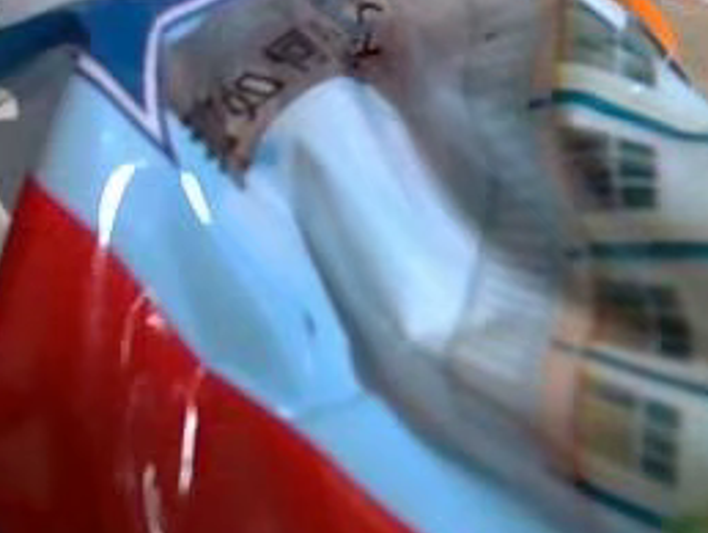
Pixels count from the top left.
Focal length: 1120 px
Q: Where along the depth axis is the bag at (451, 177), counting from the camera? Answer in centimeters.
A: 6.6 centimeters from the camera.
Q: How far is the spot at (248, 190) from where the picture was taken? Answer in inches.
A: Depth: 2.5 inches.
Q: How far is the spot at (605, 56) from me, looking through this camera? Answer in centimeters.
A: The camera is 6.7 centimeters from the spot at (605, 56).
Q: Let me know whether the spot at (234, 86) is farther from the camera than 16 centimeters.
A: No.
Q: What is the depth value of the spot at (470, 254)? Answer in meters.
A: About 0.065 meters from the camera.
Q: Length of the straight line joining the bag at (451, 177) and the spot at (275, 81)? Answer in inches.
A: The distance is about 0.5 inches.
